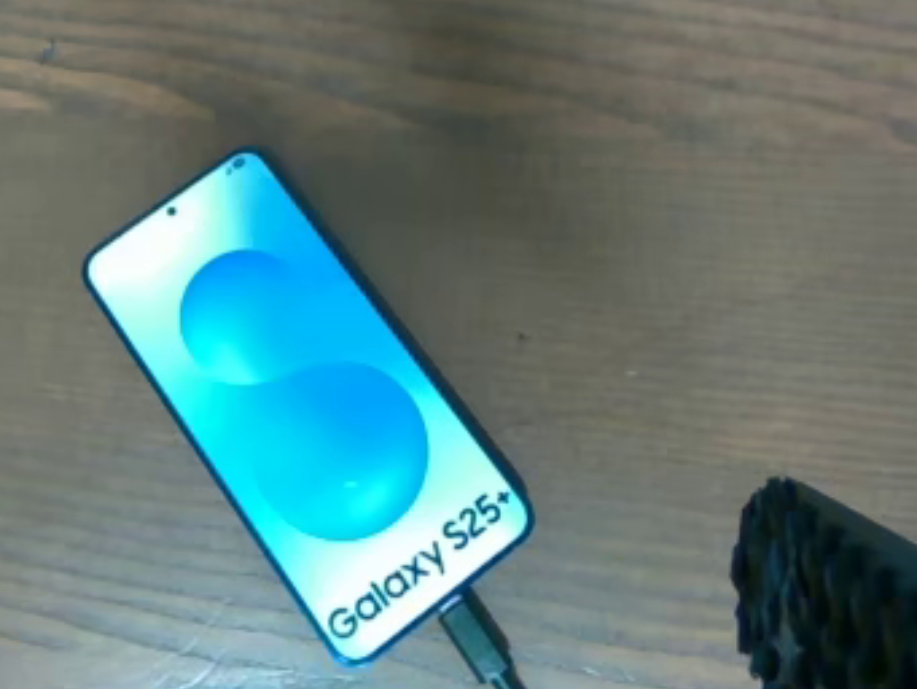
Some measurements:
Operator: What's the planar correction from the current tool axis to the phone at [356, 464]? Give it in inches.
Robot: It's 0.4 inches to the right and 4.5 inches down in the gripper's frame.
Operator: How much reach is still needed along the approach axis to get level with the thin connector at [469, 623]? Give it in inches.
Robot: 4.4 inches in the pointing direction.
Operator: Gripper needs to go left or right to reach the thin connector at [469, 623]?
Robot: That's right.
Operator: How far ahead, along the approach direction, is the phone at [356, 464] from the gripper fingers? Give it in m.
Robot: Estimated 0.138 metres.
